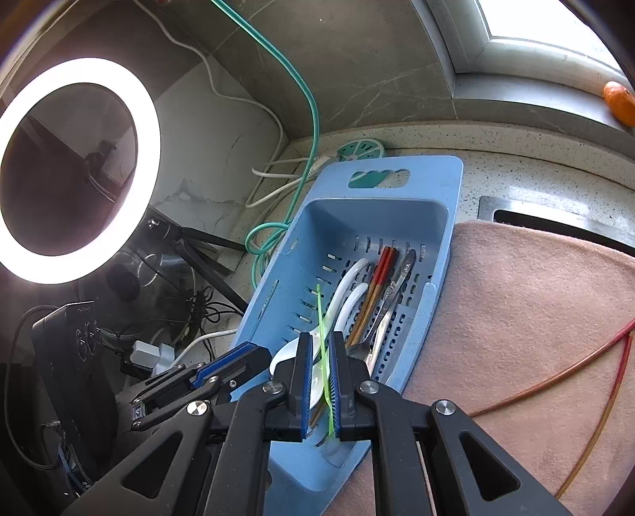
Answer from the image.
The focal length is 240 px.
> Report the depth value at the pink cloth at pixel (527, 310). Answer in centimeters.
14.6 cm.
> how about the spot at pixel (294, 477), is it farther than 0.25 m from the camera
Nope.
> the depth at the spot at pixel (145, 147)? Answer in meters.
0.205 m.
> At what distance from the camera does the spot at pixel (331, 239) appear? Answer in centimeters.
31.6 cm.
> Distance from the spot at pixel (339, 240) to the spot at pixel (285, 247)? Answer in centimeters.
7.9 cm.
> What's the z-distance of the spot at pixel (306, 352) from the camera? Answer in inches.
3.9 in.
